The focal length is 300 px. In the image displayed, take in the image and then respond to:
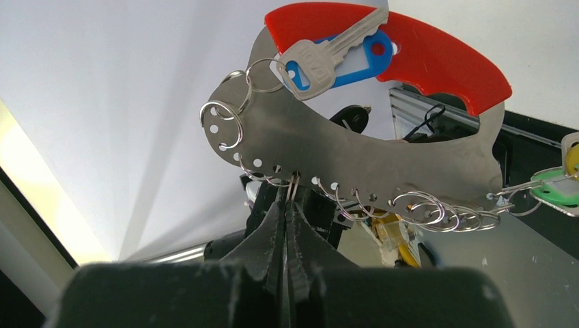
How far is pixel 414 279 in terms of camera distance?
1.24 inches

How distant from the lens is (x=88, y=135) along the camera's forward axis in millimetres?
712

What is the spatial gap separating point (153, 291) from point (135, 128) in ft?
2.578

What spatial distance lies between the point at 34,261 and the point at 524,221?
2.131 metres

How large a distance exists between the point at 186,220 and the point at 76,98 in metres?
0.404

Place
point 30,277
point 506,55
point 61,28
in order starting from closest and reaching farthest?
point 506,55 → point 61,28 → point 30,277

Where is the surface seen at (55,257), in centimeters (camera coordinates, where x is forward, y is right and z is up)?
(167.7, -134.7, -52.5)

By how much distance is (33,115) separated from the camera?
0.679 metres

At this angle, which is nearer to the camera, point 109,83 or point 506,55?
point 506,55

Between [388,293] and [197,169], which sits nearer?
[388,293]

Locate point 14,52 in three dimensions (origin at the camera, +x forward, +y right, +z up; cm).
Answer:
(62.5, -58.7, 24.4)

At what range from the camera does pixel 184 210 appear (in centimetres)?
82.7

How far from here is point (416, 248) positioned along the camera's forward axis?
0.916 metres

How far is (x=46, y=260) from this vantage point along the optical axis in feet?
5.360

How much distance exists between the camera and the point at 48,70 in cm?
64.4

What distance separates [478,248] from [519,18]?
0.417 m

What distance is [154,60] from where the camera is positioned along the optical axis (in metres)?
0.664

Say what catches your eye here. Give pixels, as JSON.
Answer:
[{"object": "small split ring", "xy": [292, 182]}, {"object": "keyring", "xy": [328, 146]}, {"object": "blue-headed key", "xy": [320, 58]}]
